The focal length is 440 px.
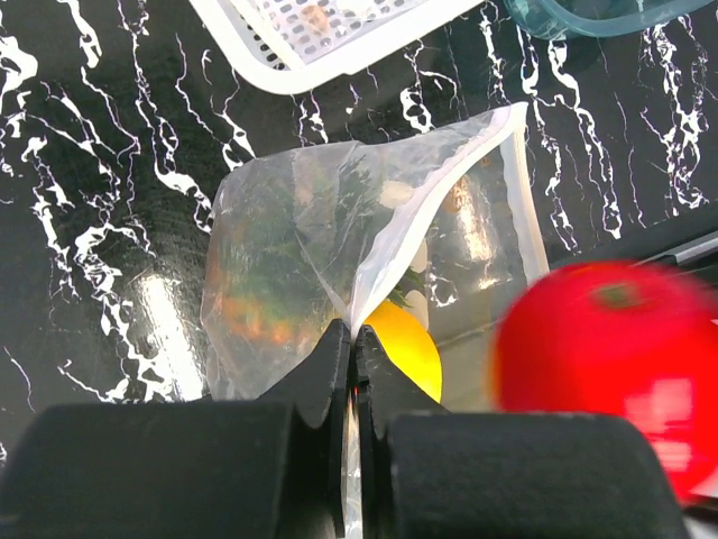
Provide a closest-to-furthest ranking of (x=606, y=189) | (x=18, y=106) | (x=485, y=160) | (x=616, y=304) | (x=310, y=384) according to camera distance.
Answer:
(x=310, y=384) < (x=616, y=304) < (x=18, y=106) < (x=485, y=160) < (x=606, y=189)

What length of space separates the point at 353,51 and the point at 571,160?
0.916 ft

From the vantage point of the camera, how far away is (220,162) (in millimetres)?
361

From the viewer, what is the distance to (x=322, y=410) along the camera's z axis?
0.247 ft

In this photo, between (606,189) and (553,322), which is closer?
(553,322)

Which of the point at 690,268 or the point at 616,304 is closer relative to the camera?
the point at 616,304

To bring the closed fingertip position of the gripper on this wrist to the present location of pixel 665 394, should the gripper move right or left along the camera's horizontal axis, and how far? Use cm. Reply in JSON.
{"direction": "right", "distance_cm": 8.4}

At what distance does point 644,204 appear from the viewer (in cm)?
47.6

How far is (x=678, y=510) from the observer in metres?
0.032

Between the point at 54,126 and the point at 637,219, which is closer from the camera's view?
the point at 54,126

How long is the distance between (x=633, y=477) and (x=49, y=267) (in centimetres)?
39.6

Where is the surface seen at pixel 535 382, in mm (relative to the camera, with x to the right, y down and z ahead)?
(54, 34, 134)

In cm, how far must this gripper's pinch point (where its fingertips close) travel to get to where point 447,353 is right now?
29.1

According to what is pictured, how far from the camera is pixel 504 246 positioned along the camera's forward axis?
43.4cm

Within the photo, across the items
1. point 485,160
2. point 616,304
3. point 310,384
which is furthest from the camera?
point 485,160

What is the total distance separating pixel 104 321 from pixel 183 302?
61mm

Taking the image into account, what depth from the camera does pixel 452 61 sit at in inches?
16.15

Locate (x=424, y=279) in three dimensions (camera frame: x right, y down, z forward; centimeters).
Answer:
(6.0, 0.5, 41.4)

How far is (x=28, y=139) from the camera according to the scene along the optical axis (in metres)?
0.324

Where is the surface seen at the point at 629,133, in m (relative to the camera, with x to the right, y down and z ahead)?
(0.290, -0.151, 0.467)

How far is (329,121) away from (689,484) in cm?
34.6

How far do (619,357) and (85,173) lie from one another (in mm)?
371

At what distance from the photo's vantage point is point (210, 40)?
1.163 feet

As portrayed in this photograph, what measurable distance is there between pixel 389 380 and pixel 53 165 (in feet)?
1.155

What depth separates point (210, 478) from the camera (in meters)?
0.031

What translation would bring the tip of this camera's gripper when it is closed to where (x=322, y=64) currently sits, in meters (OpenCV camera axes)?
(-0.022, -0.152, 0.128)

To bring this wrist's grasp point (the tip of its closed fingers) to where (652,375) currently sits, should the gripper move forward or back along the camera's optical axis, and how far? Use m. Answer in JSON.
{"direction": "back", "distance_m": 0.031}
